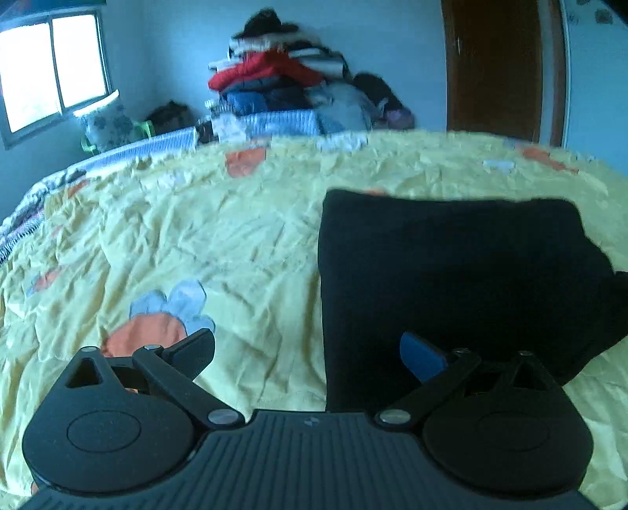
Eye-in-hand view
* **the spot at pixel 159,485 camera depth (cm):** 3.5
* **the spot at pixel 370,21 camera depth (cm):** 157.5
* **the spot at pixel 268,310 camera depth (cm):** 19.8
